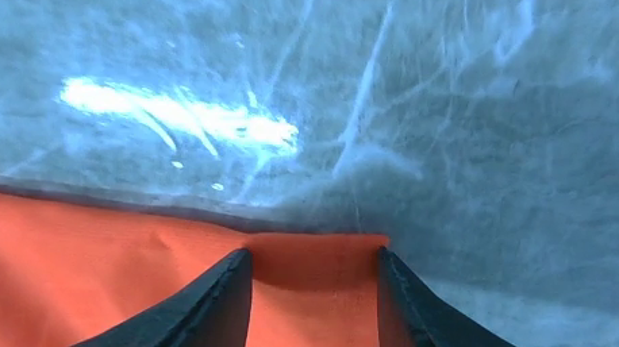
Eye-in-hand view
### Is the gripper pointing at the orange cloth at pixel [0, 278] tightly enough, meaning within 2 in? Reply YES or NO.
NO

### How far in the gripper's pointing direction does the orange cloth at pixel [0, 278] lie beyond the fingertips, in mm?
15 mm

